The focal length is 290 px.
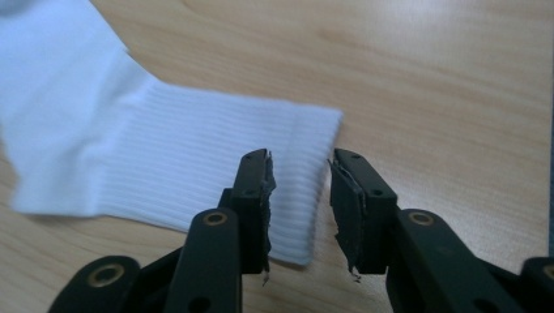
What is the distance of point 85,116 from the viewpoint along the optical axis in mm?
156

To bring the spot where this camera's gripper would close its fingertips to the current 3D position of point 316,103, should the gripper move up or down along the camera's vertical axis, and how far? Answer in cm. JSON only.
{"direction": "up", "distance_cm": 3.3}

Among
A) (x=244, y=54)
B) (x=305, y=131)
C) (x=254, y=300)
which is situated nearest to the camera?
(x=254, y=300)

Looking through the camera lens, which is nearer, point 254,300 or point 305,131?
point 254,300

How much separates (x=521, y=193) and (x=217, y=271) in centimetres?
13.4

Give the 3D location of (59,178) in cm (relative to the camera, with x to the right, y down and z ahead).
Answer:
(-11.0, 1.1, 14.3)

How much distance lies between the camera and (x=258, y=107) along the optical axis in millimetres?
147

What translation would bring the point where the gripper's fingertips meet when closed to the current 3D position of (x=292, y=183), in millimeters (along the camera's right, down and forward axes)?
(-2, 6, 15)

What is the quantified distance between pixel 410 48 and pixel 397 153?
6.2 cm

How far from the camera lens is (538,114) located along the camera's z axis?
133mm

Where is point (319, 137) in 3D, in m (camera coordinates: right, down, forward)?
(0.020, -0.009, 0.133)

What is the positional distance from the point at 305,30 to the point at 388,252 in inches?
5.22

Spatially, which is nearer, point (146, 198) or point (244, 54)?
point (146, 198)

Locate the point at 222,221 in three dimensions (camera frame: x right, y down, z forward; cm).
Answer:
(-1.3, 1.6, 6.9)

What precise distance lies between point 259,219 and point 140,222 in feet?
0.272

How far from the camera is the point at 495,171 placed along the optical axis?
12.5cm

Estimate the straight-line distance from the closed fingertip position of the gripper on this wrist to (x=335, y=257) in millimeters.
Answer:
39

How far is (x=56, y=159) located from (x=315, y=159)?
134 mm

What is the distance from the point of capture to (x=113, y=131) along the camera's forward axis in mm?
151

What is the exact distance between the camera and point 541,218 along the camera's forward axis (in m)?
0.116

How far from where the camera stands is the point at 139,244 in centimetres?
12.8

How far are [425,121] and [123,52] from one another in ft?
0.569

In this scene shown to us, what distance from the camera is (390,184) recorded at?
0.417 feet

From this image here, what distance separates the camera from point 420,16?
0.524 feet

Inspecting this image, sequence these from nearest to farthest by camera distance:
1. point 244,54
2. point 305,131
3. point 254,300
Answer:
point 254,300
point 305,131
point 244,54

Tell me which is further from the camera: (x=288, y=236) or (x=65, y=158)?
(x=65, y=158)

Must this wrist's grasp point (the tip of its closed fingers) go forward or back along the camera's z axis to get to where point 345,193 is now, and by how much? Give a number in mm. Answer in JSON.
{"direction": "back", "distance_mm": 28}
